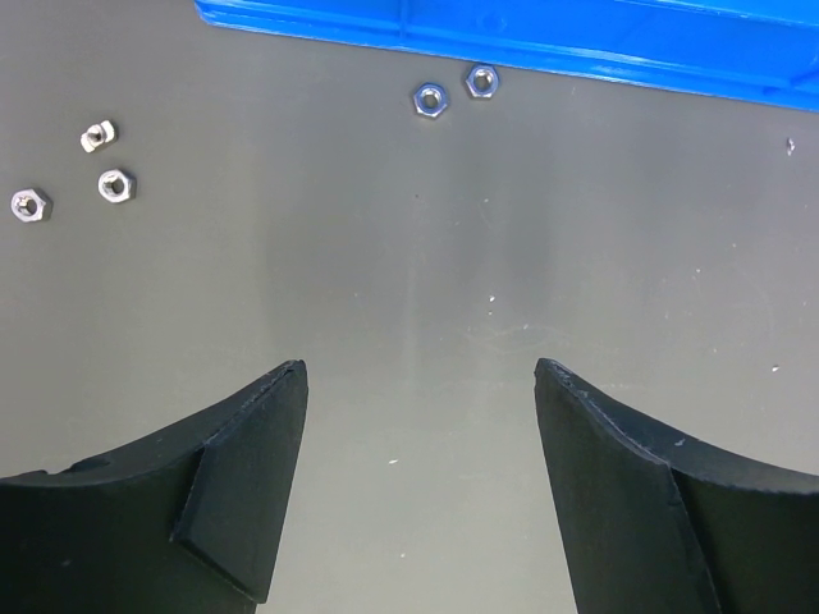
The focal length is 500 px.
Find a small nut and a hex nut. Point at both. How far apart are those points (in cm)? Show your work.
Small nut: at (30, 204), depth ≈ 21.8 cm
Hex nut: at (100, 134), depth ≈ 21.3 cm
Gap across the image ≈ 4.5 cm
Depth gap = 21.8 - 21.3 = 0.5 cm
Total distance = √(gap across the image² + depth gap²) = √(4.5² + 0.5²) = 4.5 cm
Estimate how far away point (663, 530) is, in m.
0.070
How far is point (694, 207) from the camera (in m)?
0.232
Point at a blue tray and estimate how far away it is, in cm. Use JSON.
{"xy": [746, 50], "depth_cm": 17.6}
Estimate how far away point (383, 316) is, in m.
0.233
